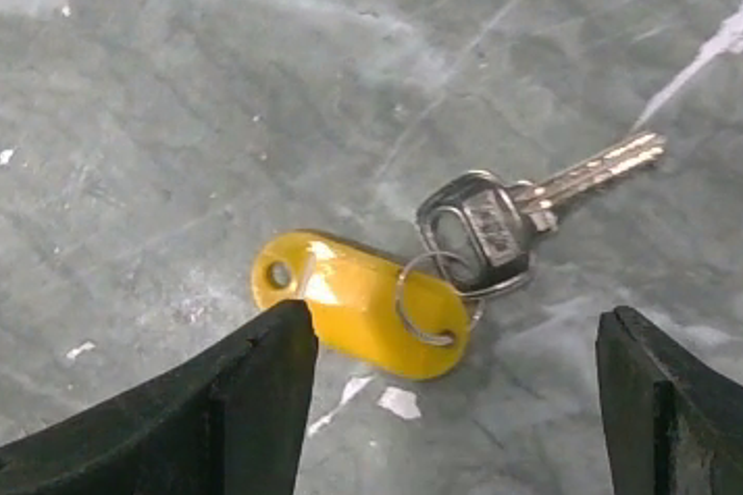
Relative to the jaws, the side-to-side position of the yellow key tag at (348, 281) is 26 millimetres to the left.
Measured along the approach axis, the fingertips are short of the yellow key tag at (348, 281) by 17 millimetres.
